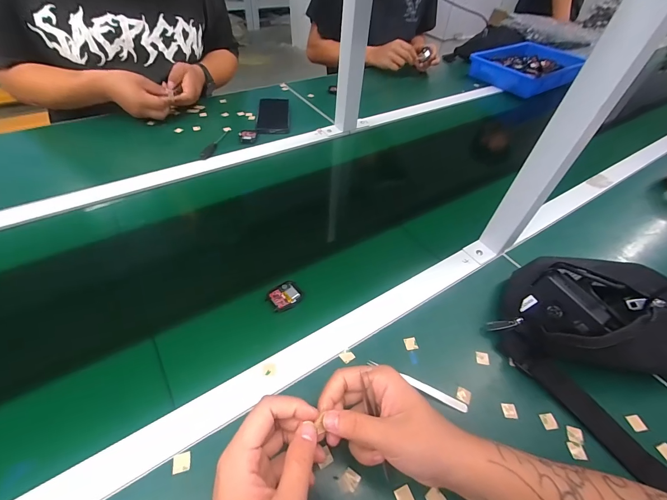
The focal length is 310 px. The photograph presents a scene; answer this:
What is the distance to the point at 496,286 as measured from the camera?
468 millimetres

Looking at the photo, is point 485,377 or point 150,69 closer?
point 485,377

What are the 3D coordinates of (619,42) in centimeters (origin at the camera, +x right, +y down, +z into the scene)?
(28.1, -20.3, 30.6)

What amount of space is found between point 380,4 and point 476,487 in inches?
51.09

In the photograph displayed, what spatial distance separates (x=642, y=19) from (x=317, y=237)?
909mm

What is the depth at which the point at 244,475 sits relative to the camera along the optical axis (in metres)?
0.208

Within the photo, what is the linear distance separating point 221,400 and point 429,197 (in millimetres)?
1547

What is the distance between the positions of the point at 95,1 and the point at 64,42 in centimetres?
10.8

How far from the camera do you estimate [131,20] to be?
27.75 inches

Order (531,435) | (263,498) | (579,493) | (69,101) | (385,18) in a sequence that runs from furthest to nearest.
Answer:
(385,18)
(69,101)
(531,435)
(579,493)
(263,498)

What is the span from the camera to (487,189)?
49.4 cm

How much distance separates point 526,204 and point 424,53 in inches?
33.61

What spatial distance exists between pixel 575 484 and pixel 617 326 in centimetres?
22.1

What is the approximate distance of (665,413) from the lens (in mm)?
366

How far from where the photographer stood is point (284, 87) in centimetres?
93.2

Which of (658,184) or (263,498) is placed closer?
(263,498)

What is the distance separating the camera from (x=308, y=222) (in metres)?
1.102

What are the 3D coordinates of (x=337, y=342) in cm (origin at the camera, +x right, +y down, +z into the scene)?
(0.5, 11.6, 39.2)

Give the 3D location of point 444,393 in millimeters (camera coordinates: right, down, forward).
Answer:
(128, 165, 359)

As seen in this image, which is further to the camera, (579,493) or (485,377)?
(485,377)

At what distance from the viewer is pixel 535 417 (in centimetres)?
35.8

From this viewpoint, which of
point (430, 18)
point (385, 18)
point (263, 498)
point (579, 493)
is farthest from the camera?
point (430, 18)

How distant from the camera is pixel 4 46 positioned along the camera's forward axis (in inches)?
25.70
